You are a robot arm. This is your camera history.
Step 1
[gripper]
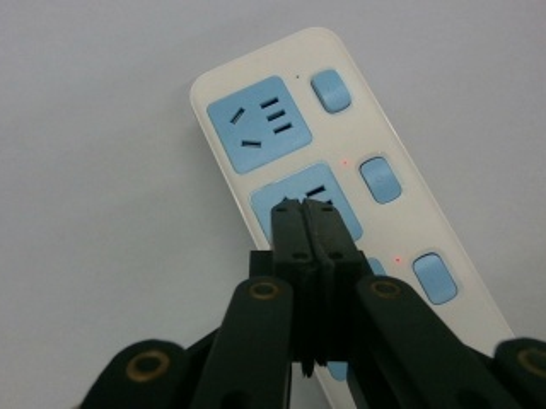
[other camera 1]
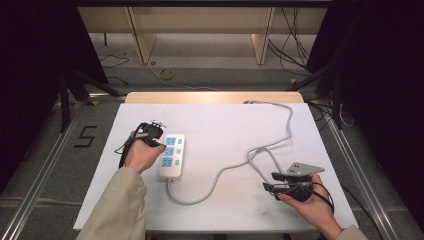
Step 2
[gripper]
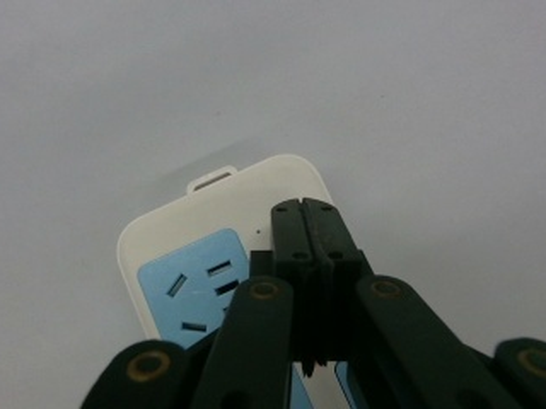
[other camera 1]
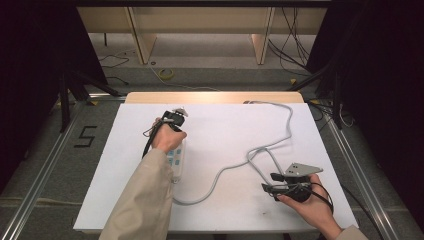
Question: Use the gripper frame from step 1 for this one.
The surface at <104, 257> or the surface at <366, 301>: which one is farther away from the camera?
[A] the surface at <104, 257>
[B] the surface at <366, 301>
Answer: A

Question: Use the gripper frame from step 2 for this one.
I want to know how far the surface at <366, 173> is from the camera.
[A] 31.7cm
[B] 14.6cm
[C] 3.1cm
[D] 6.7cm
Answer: B

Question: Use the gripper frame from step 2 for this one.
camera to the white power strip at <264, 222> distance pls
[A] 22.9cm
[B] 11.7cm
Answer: B

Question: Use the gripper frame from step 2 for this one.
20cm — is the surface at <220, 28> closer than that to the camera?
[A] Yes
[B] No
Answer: A

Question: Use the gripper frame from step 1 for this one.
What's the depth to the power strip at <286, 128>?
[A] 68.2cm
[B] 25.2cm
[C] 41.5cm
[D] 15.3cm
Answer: D

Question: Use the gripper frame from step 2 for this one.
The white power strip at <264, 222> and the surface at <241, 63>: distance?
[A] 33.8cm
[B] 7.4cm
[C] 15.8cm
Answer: B

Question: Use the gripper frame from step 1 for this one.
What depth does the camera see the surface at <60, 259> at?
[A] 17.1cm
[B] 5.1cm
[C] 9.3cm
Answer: A

